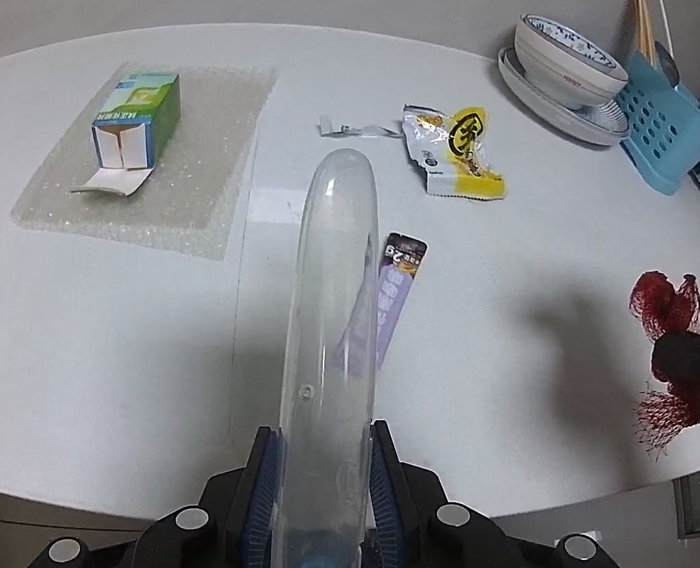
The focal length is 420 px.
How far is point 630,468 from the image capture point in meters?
0.23

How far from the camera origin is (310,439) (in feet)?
0.36

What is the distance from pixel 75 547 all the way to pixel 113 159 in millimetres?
289

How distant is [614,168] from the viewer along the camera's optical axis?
434 millimetres

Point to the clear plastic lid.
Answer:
(329, 369)

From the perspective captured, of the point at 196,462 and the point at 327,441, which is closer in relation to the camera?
the point at 327,441

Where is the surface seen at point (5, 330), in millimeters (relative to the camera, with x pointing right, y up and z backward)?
(-222, -22, -207)

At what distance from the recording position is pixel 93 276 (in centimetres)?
23.9

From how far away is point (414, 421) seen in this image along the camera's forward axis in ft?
0.74

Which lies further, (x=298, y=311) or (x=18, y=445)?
(x=18, y=445)

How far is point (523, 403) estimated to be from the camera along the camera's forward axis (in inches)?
9.60

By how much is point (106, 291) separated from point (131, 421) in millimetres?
87

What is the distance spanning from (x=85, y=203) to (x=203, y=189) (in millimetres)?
92

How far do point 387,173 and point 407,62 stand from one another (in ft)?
0.73

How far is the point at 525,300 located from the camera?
28.8 centimetres

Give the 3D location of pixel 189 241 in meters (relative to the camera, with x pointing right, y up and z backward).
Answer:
(-0.104, 0.030, -0.264)

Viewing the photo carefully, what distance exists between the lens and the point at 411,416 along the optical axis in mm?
227

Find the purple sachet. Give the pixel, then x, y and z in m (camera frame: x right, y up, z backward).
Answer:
(397, 301), at (0.029, -0.010, -0.259)

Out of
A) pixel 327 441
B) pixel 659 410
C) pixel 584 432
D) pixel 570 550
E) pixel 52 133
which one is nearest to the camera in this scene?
pixel 570 550
